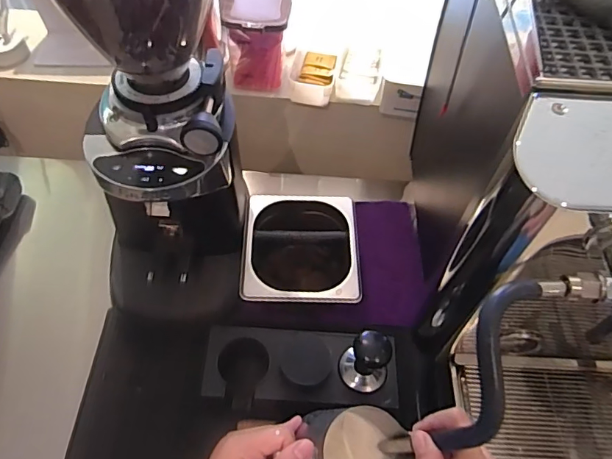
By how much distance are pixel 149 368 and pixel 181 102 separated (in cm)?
36.1

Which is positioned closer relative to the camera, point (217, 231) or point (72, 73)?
point (217, 231)

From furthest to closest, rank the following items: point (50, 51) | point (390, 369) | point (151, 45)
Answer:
point (50, 51) → point (390, 369) → point (151, 45)

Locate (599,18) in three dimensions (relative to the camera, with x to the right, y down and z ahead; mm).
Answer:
(244, -176, 405)

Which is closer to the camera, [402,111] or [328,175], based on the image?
[402,111]

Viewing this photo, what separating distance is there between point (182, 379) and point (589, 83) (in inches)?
22.26

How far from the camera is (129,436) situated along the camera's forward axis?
615 mm

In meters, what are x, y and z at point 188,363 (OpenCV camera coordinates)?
(-0.161, 0.182, 0.647)

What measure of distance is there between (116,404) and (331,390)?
0.951ft

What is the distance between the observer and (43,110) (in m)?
0.978

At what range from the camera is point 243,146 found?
2.883 feet

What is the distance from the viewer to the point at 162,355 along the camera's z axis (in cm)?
65.2

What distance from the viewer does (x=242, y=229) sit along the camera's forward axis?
2.244ft

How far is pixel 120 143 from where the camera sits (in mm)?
538

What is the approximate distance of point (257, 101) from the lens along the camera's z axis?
83.2 centimetres

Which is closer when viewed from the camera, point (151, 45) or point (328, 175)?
point (151, 45)

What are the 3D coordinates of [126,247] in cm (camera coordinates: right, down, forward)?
(-26.2, 2.6, 68.5)

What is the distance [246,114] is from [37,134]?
48.9 centimetres

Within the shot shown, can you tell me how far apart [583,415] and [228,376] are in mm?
436

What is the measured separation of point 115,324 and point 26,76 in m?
0.509

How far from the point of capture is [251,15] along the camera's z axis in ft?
2.477

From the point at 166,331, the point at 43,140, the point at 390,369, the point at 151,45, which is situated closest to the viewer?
the point at 151,45

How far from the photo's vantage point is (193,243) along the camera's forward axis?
66.8 centimetres
